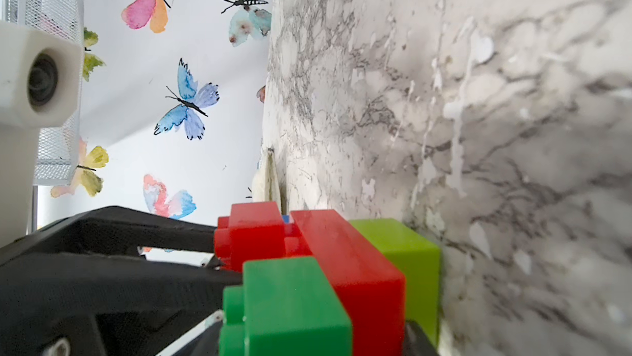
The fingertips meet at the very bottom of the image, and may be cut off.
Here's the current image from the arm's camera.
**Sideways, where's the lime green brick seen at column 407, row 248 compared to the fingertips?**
right: 29 millimetres

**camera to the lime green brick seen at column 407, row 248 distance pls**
~101 millimetres

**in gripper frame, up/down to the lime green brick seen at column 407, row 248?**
up: 18 millimetres

